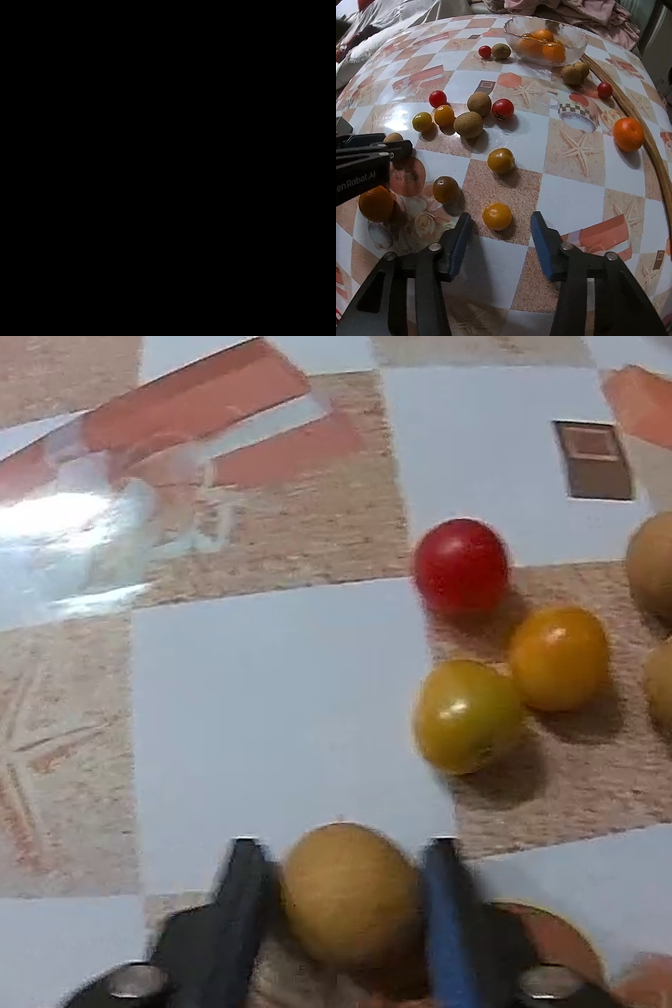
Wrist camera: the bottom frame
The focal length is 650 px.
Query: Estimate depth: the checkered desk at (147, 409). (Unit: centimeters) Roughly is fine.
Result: About 16cm
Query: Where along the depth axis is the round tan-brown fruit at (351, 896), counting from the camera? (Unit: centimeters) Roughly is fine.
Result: About 11cm
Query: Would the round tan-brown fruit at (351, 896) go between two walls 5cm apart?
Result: Yes
